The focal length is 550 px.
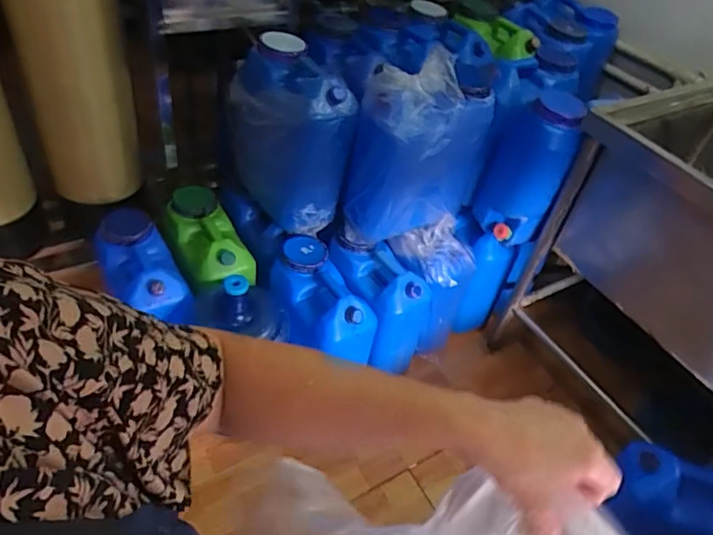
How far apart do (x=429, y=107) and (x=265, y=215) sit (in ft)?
1.950

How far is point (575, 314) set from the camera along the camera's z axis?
6.638ft

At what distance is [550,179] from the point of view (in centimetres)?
144.0

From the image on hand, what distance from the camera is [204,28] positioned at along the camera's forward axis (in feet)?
4.785

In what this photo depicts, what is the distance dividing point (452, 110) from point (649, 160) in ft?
1.522

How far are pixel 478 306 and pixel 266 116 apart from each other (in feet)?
3.330

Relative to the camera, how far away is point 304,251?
1.529 meters

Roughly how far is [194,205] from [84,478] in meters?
1.433

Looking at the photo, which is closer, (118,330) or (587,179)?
(118,330)

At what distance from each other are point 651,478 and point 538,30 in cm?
144.4

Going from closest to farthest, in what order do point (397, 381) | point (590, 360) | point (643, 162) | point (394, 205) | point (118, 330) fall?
1. point (118, 330)
2. point (397, 381)
3. point (643, 162)
4. point (394, 205)
5. point (590, 360)

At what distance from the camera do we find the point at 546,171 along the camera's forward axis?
143.4 centimetres

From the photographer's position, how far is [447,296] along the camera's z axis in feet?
5.277

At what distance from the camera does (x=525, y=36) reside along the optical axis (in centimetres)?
173.0

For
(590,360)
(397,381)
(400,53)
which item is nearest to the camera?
(397,381)

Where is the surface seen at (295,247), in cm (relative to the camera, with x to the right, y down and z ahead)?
(-16.8, -5.6, 150.8)

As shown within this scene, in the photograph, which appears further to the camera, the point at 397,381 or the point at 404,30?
the point at 404,30

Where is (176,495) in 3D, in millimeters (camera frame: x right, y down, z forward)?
(-119, 151, 365)

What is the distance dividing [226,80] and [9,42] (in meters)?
0.512

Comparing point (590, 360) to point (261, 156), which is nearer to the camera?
point (261, 156)

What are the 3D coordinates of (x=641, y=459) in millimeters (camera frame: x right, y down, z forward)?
(639, 432, 1239)

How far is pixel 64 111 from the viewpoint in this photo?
1416mm

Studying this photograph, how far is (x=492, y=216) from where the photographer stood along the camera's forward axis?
5.299ft
